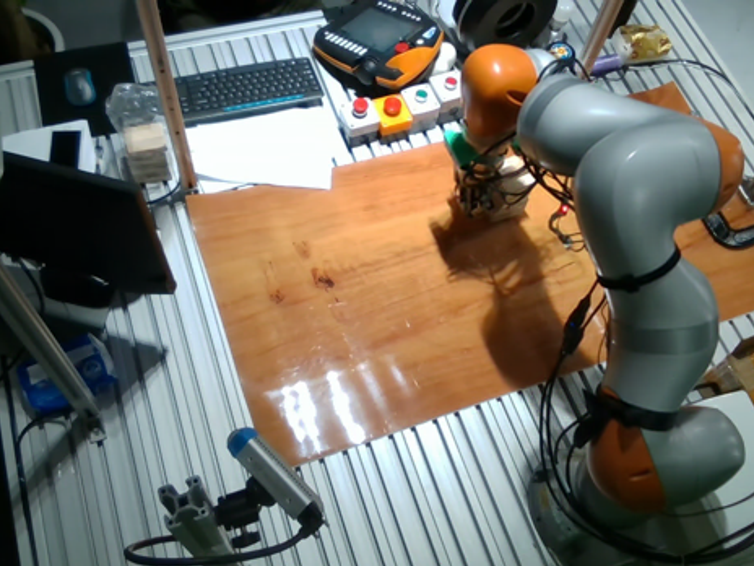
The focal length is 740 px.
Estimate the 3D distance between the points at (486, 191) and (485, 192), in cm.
0.6
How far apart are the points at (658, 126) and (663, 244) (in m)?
0.150
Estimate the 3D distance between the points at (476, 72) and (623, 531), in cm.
75.2
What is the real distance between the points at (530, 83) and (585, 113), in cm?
20.0
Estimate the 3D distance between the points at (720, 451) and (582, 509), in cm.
25.9
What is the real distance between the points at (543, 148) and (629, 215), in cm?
22.1
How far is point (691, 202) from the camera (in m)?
0.876
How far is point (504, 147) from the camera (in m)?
1.301
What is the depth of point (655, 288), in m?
0.900
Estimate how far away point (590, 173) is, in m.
0.882
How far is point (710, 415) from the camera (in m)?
1.009
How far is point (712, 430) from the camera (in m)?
0.990
